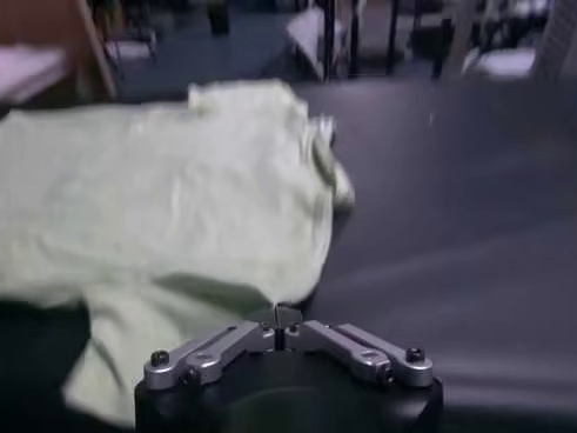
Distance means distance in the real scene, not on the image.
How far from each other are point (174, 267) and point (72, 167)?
278 millimetres

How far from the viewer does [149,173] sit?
1.495ft

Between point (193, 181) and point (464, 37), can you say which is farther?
point (464, 37)

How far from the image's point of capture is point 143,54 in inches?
168.84

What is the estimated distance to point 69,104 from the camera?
697 mm

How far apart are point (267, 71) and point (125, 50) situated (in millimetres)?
2026

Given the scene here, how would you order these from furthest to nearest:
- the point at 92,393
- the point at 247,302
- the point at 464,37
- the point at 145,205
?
1. the point at 464,37
2. the point at 145,205
3. the point at 247,302
4. the point at 92,393

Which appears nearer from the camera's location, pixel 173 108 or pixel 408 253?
pixel 408 253

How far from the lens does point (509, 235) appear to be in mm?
358

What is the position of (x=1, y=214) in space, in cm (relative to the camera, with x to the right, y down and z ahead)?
(-32.0, -0.2, 40.3)

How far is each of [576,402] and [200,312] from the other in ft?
0.787

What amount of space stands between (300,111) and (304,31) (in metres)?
2.906

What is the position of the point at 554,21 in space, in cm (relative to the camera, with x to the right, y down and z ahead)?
(80.4, -59.1, 125.2)

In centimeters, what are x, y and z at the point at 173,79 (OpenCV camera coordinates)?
(-106.7, -126.2, 350.6)

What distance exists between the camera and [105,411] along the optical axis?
227 millimetres

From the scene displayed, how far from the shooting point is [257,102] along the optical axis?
2.050 feet

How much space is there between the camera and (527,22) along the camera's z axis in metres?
1.377

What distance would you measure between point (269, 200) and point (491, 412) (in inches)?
9.73

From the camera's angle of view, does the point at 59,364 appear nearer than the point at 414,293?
Yes

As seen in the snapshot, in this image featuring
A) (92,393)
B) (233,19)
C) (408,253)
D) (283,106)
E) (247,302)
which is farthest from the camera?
(233,19)

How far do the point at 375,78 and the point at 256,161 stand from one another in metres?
2.939

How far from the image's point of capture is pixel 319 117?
0.582 meters

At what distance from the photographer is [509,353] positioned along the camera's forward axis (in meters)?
0.265
